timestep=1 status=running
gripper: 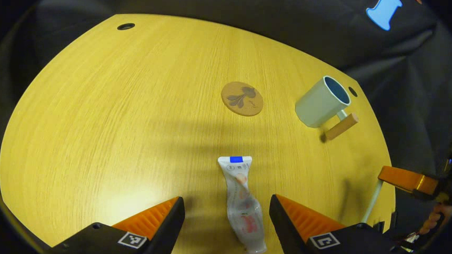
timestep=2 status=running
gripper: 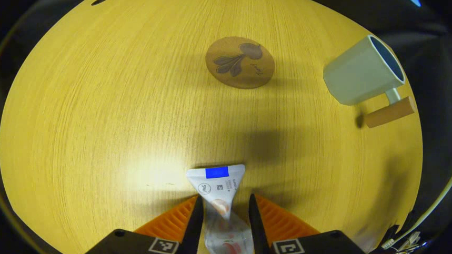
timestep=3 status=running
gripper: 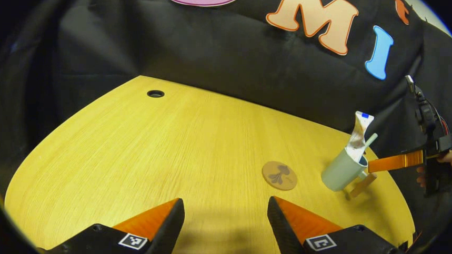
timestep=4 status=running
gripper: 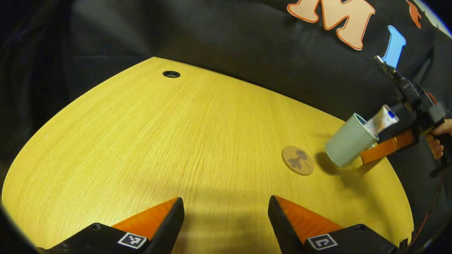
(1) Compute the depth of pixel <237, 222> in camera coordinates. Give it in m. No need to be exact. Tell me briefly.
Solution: Roughly 0.18 metres.
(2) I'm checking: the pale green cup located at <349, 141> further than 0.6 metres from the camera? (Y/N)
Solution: N
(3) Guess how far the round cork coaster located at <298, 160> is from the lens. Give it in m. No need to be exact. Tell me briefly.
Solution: Around 0.32 metres.
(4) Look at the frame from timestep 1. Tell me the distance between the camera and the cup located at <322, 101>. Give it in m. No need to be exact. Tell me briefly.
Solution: The cup located at <322, 101> sits about 0.26 metres away.
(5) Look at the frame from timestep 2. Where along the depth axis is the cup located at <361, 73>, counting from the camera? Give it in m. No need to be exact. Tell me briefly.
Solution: Its depth is about 0.13 metres.
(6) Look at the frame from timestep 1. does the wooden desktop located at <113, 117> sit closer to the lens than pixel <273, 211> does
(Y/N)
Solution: N
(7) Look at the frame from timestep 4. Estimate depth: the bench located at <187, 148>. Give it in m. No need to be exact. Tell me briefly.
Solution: Roughly 0.26 metres.
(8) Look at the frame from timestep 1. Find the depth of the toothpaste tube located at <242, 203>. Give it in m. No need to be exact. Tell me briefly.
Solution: Maybe 0.20 metres.
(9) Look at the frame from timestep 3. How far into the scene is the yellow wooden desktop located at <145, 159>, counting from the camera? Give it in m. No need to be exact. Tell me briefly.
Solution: Roughly 0.26 metres.
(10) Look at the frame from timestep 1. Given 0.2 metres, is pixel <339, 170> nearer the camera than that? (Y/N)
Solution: N
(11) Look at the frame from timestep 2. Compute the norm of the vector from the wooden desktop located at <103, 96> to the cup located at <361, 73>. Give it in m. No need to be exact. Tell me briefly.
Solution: It's about 0.29 metres.
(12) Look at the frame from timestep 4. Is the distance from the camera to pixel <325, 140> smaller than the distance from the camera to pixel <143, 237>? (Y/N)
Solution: N
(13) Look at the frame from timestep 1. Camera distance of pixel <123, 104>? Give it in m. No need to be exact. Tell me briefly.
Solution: Maybe 0.23 metres.
